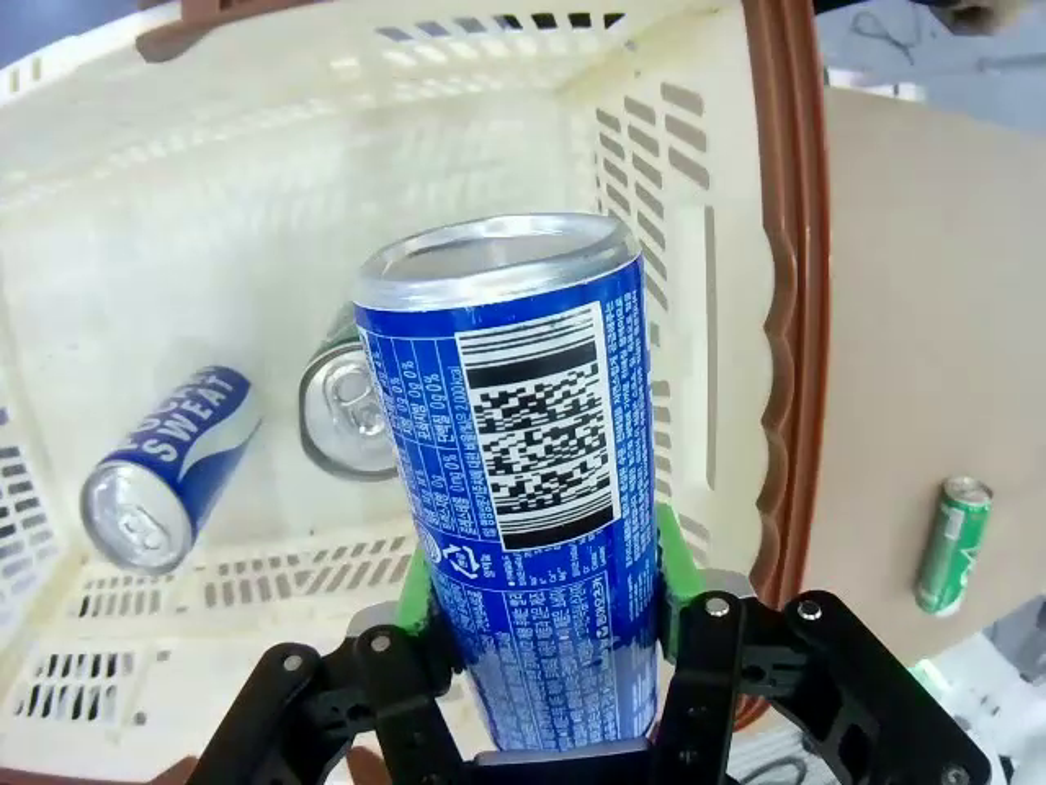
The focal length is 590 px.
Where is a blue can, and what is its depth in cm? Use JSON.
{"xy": [523, 491], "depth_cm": 10.1}
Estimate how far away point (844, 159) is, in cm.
33.9
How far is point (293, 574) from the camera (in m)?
0.308
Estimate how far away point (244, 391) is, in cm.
30.0
